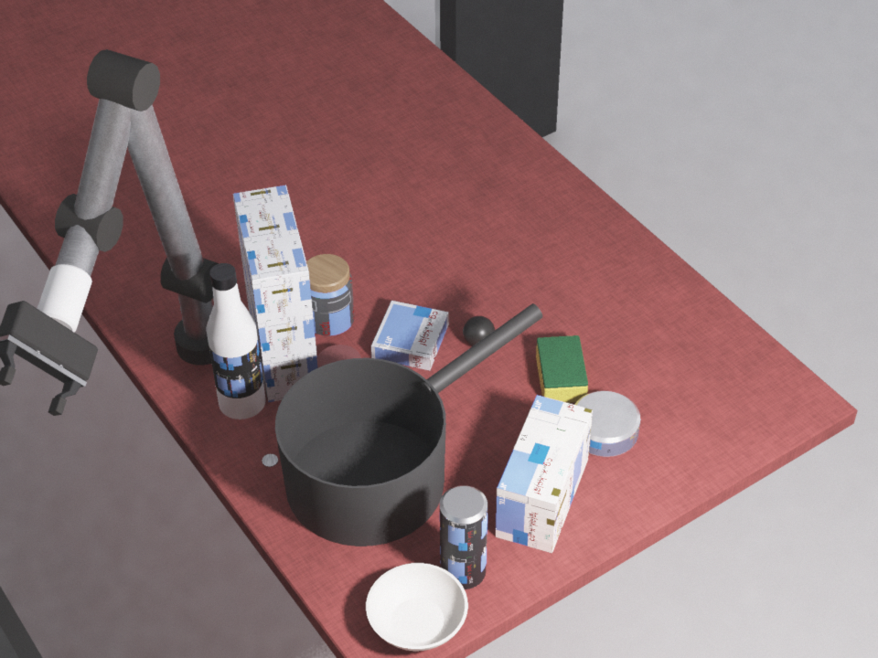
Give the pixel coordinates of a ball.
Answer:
(476, 329)

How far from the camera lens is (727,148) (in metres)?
3.61

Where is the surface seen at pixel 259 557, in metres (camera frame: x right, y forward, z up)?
(-0.324, 2.828, -0.411)

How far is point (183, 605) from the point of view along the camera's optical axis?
9.046ft

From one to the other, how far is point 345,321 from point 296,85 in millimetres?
550

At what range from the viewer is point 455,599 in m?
1.77

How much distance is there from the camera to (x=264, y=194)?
1.96 metres

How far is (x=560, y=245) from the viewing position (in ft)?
7.24

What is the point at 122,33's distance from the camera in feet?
8.42

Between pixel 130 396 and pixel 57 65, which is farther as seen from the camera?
pixel 130 396

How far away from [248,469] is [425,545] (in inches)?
9.76

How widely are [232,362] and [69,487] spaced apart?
1149 millimetres

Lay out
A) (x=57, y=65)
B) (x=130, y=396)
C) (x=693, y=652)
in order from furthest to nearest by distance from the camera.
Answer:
(x=130, y=396)
(x=693, y=652)
(x=57, y=65)

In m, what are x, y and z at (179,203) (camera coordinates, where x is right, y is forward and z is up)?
(-0.306, 1.851, 0.148)

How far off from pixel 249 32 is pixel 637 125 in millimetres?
1350

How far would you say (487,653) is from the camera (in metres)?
2.68

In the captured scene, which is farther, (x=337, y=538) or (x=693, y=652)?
(x=693, y=652)

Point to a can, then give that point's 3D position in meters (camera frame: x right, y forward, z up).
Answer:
[464, 535], at (0.028, 1.725, -0.227)

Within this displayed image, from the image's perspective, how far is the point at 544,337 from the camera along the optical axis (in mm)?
2032
